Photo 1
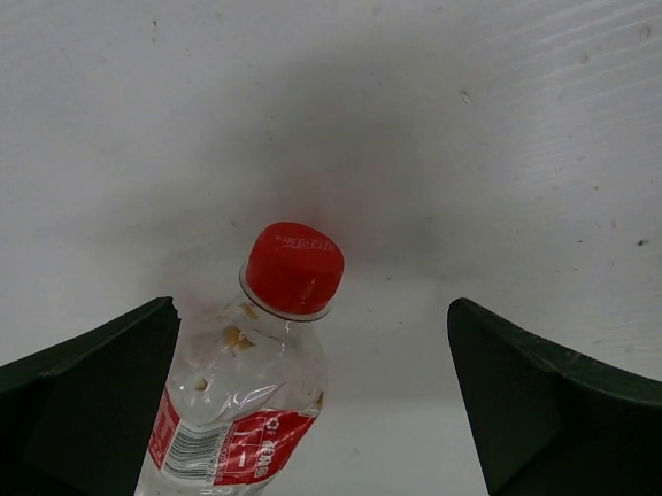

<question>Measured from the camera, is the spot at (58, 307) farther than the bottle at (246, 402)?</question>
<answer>yes</answer>
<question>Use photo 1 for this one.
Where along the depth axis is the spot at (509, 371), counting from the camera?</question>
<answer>~0.099 m</answer>
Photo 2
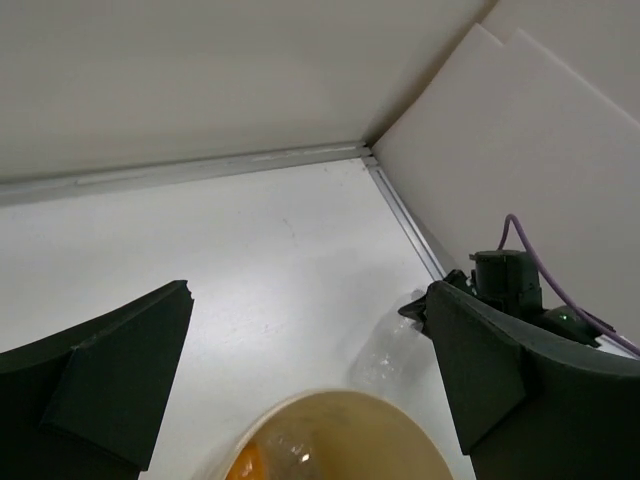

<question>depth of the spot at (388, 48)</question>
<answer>~0.708 m</answer>
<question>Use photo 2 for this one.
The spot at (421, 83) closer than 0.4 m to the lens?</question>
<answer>no</answer>
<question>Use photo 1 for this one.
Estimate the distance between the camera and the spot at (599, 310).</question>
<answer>~0.153 m</answer>
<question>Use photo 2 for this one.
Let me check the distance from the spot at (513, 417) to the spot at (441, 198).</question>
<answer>~0.833 m</answer>
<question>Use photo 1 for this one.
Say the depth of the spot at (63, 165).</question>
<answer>~0.166 m</answer>
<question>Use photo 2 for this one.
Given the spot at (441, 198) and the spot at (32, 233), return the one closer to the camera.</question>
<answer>the spot at (32, 233)</answer>
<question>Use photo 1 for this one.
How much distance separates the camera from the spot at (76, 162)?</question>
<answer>~0.164 m</answer>
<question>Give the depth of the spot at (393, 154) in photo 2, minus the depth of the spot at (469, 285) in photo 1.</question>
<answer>0.795 m</answer>
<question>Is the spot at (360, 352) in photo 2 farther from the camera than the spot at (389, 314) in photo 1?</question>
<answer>yes</answer>
